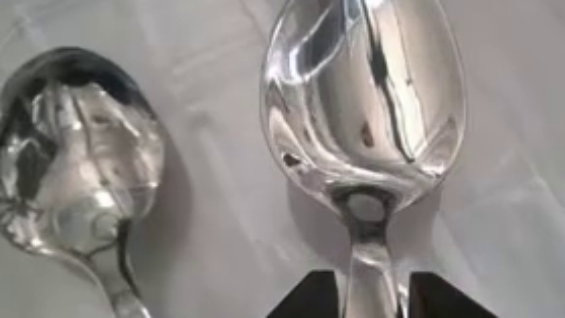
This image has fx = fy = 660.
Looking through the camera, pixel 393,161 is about 0.13 m away.
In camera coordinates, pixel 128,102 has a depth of 0.16 m.
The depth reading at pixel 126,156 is 0.15 m.
